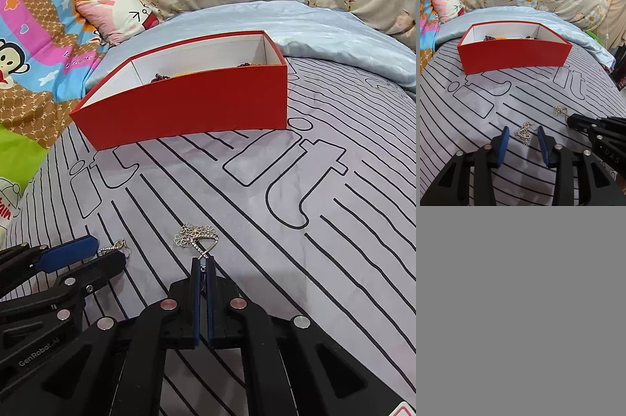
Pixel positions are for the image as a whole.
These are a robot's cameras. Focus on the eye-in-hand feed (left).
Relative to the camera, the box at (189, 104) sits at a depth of 16 centimetres.
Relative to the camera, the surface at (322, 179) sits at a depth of 14 centimetres.
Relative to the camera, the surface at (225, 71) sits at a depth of 13 centimetres.
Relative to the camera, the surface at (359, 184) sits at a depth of 13 centimetres.
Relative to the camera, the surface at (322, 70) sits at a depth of 23 centimetres.
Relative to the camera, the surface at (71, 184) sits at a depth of 21 centimetres.
